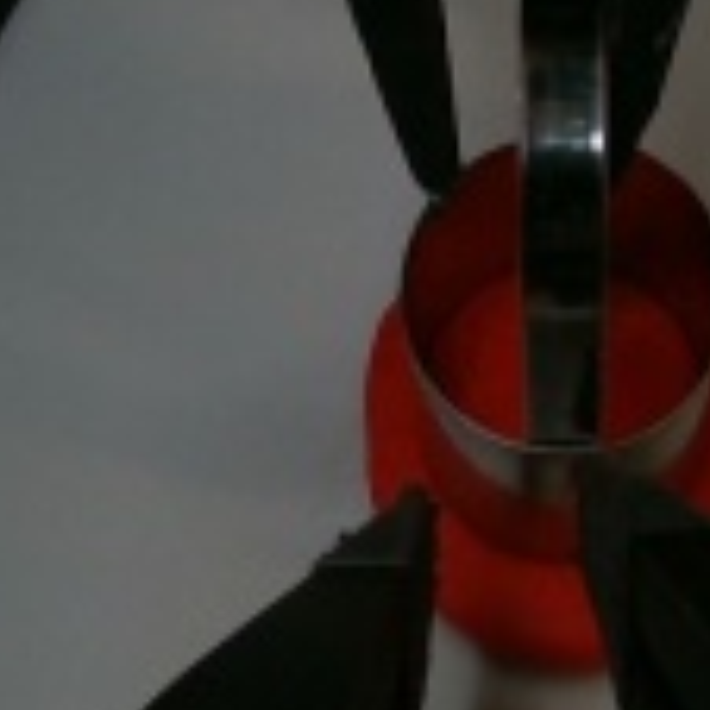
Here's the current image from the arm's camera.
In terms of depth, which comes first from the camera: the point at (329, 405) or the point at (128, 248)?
the point at (329, 405)

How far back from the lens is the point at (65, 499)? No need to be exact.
19 centimetres

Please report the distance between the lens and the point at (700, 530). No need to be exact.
11 centimetres

